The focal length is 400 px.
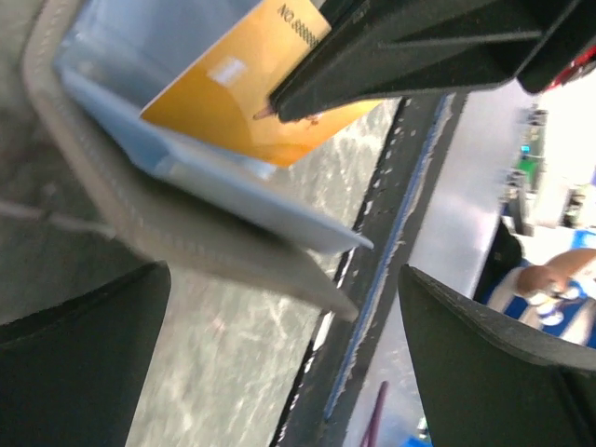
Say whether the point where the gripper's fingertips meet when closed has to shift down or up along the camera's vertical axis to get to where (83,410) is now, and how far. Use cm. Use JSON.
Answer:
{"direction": "down", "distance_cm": 2.4}

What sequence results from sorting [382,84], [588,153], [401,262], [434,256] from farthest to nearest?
[588,153]
[434,256]
[401,262]
[382,84]

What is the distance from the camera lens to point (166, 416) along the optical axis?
0.184 meters

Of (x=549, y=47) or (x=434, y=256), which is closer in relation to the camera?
(x=549, y=47)

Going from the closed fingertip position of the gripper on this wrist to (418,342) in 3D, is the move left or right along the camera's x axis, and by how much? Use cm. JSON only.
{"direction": "right", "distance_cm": 4.3}

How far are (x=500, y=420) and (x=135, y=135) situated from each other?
9.2 centimetres

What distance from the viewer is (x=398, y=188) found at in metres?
0.320

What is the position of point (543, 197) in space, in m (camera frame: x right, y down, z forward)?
(0.576, -0.060, 0.936)

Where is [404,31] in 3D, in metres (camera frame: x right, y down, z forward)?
(0.029, -0.052, 0.108)

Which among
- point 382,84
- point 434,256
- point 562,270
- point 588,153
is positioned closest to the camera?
point 382,84

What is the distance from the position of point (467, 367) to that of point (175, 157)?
0.076 m

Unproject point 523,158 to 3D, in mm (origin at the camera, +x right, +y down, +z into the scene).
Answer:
(459, -131, 811)

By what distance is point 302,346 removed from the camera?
0.272 m

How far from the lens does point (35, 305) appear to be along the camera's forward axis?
0.123 m

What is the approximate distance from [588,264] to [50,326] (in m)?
1.043

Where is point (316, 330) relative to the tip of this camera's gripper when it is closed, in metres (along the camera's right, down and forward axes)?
(0.018, 0.056, 0.132)

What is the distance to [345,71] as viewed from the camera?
0.380 ft

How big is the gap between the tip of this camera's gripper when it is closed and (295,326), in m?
0.117

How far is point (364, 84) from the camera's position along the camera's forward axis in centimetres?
12.6

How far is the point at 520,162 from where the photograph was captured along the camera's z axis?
2.529 ft

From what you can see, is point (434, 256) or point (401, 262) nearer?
point (401, 262)

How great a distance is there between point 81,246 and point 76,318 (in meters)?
0.047

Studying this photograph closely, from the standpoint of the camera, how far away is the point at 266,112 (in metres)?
0.130

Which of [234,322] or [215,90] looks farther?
[234,322]

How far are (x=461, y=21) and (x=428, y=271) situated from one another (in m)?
0.376

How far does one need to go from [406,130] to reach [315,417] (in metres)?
0.234

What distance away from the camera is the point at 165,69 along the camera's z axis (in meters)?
0.122
